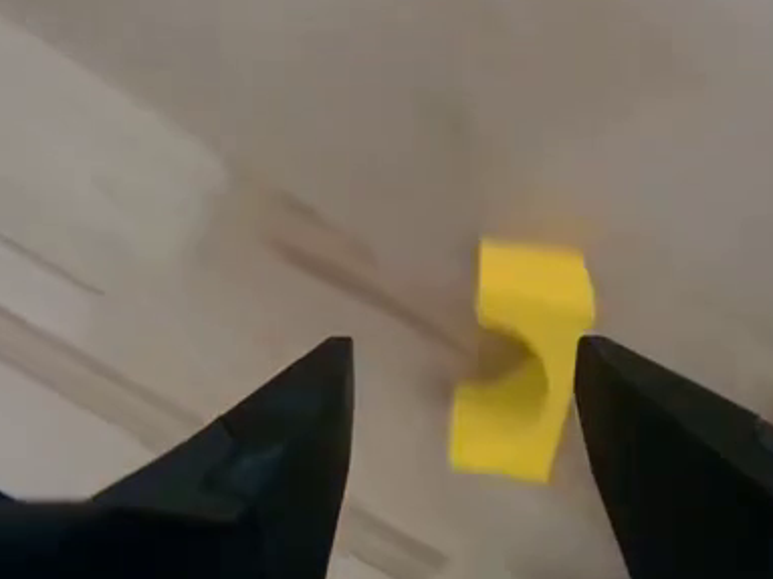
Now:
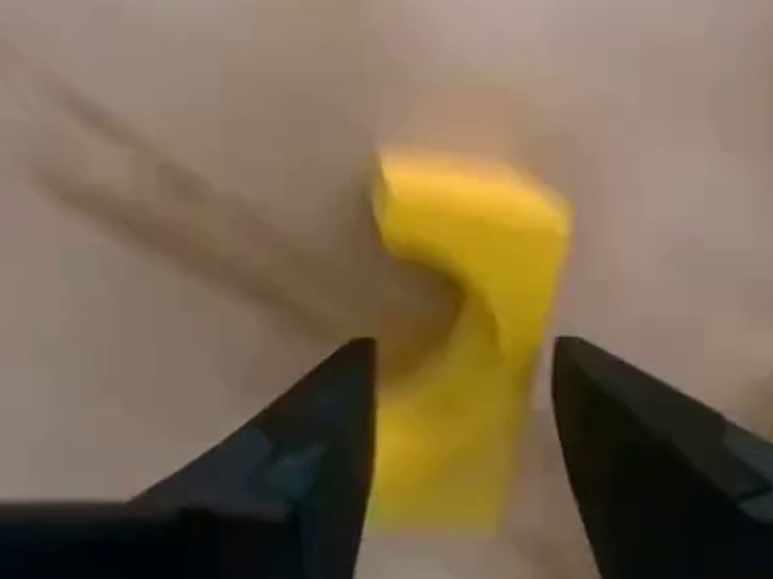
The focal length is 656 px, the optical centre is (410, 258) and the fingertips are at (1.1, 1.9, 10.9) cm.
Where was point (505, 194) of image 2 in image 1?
[559, 285]
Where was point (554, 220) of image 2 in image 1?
[587, 308]
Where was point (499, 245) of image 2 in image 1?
[544, 327]
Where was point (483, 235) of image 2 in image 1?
[540, 315]
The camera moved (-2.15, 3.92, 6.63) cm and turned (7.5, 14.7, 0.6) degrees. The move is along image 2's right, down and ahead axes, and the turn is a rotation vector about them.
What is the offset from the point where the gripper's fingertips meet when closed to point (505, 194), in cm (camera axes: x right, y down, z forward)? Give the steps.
Same point in image 1: (559, 285)
Lens distortion: small
With the camera's turn undone = (559, 285) rotated by (-7.5, -14.7, -0.6) degrees = (390, 370)
Shift in y = 370 − 194 = 176 px
Pixels from centre = 370 − 258 = 112 px
Depth = (focal length × move down − pixels from centre × move ahead) ÷ shift = (656 × 3.92 − 112 × 6.63) ÷ 176 = (2571.52 − 742.56) ÷ 176 = 1828.96 ÷ 176 = 10.4 cm
Right of the camera = (x − centre x) × depth ÷ focal length = (505 − 410) × 10.4 ÷ 656 = 1.5 cm
Down from the camera = (y − centre y) × depth ÷ focal length = (194 − 258) × 10.4 ÷ 656 = -1.0 cm
Offset = (right, down, depth) − fingertips = (1.5, -1.0, 10.4) − (1.1, 1.9, 10.9) = (0.4, -2.9, -0.5) cm
Is that point where the fingertips would close? no
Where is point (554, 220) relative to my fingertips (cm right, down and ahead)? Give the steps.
Same point in image 1: (587, 308)
Lens distortion: small
With the camera's turn undone = (587, 308) rotated by (-7.5, -14.7, -0.6) degrees = (417, 392)
Shift in y = 392 − 220 = 172 px
Pixels from centre = 392 − 258 = 134 px
Depth = (focal length × move down − pixels from centre × move ahead) ÷ shift = (656 × 3.92 − 134 × 6.63) ÷ 172 = (2571.52 − 888.42) ÷ 172 = 1683.1 ÷ 172 = 9.8 cm
Right of the camera = (x − centre x) × depth ÷ focal length = (554 − 410) × 9.8 ÷ 656 = 2.2 cm
Down from the camera = (y − centre y) × depth ÷ focal length = (220 − 258) × 9.8 ÷ 656 = -0.6 cm
Offset = (right, down, depth) − fingertips = (2.2, -0.6, 9.8) − (1.1, 1.9, 10.9) = (1.1, -2.5, -1.1) cm
Is that point where the fingertips would close? no
